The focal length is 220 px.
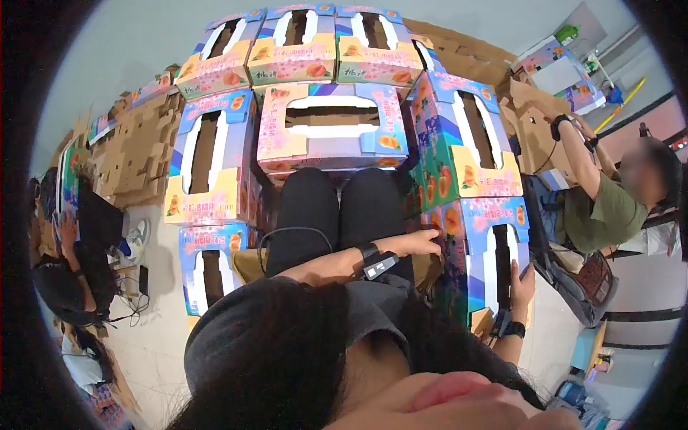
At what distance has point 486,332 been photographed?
1.294ft

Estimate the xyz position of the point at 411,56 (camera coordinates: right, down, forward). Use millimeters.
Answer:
(152, -473, 527)

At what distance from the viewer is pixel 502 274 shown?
462mm

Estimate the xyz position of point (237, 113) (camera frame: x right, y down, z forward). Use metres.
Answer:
(-0.352, -0.282, 0.506)

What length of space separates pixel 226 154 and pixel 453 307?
2.327 feet

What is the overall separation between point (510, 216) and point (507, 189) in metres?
0.073

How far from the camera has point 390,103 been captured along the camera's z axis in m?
0.584

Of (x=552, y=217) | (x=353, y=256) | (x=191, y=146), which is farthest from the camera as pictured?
(x=552, y=217)

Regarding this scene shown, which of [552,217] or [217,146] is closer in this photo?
[217,146]

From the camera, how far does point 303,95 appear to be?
53.7 centimetres

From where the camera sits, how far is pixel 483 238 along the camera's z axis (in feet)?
1.498

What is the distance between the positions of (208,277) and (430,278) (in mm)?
724

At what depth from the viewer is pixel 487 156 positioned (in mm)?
604

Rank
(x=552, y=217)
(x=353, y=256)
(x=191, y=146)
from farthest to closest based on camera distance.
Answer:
(x=552, y=217) > (x=191, y=146) > (x=353, y=256)

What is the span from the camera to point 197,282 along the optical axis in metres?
0.481

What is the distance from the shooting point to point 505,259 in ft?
1.545

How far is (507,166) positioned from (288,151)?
1.936 ft

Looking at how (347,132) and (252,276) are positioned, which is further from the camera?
(347,132)

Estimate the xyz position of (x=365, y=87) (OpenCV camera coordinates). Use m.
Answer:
(0.012, -0.372, 0.579)

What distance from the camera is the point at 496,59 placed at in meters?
1.030

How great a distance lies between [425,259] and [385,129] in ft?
1.174

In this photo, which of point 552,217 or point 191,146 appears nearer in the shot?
point 191,146

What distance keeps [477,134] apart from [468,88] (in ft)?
0.507
